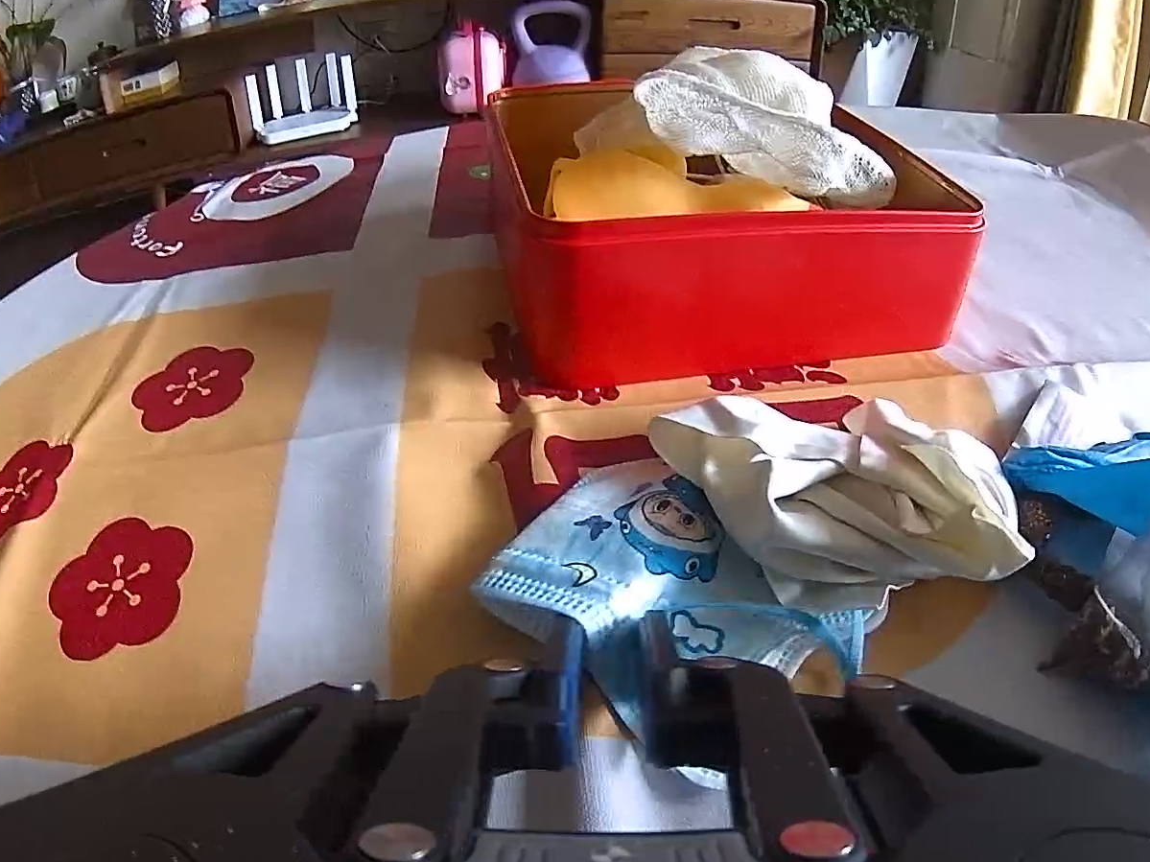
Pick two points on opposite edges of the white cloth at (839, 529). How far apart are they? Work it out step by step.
True span ≈ 3.9 cm
Endpoints: (838, 606), (841, 431)
Span in pixels = √((841 − 838)² + (606 − 431)²) = 175 px
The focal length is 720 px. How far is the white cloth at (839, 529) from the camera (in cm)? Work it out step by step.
Depth = focal length × true span ÷ span in pixels = 720 × 3.9 ÷ 175 = 16.0 cm
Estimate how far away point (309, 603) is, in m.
0.176
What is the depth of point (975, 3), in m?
1.321
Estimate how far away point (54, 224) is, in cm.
148.3
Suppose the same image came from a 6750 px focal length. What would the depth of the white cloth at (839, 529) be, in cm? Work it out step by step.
Depth = focal length × true span ÷ span in pixels = 6750 × 3.9 ÷ 175 = 150.4 cm
